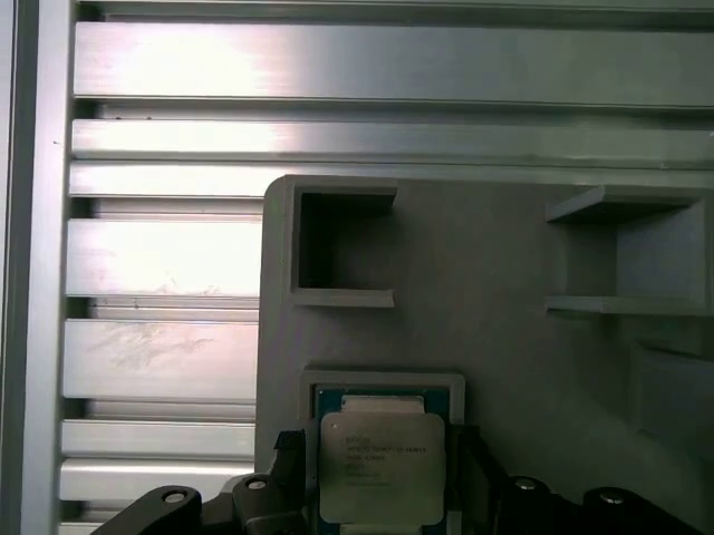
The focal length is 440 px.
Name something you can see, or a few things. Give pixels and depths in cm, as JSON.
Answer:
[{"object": "cpu", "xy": [383, 461], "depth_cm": 14.8}]

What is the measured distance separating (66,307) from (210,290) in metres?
0.059

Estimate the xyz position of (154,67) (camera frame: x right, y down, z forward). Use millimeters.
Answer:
(-81, -83, 177)

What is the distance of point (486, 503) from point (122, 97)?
0.638 ft

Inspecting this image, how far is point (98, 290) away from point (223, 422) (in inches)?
2.85

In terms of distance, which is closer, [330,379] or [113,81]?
[330,379]

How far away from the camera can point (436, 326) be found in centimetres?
16.7

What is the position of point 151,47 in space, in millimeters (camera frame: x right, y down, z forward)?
(-82, -91, 177)

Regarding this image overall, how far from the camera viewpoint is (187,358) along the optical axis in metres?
0.174

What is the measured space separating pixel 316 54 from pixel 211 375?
0.134 m

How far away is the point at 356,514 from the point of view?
148 mm

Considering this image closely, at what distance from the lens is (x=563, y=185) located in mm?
169

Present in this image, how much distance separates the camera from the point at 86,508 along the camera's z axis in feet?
0.572

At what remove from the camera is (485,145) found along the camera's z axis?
176mm

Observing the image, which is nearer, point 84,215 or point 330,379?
point 330,379

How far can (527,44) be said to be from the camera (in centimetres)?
17.7

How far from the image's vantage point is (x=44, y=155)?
0.577 ft
